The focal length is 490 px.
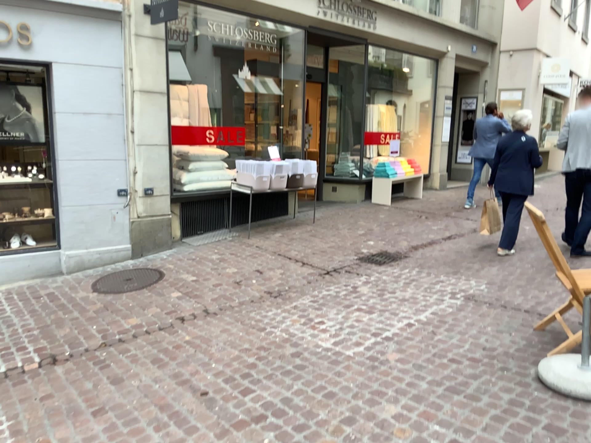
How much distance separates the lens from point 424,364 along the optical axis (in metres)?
2.92

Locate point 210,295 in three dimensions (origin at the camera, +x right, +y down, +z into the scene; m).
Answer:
(-0.75, 0.69, 4.54)

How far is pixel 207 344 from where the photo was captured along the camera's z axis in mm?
3480

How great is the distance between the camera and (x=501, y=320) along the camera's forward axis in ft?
11.4

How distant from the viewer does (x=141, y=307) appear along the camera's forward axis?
4.34 meters

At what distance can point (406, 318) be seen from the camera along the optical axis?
366 cm

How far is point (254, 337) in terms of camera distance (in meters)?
3.54

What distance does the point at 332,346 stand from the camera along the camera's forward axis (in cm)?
329

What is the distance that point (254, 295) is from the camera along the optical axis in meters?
4.46

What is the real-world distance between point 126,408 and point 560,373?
7.69 ft

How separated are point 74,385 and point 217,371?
35.0 inches

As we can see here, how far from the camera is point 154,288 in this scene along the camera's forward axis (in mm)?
4852

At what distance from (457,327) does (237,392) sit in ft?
5.33

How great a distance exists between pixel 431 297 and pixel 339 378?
5.09 ft

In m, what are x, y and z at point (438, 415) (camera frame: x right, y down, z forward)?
(0.73, 0.95, 2.39)

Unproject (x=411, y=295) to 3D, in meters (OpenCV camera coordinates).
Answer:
(1.03, 0.63, 4.17)

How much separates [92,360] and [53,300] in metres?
1.62
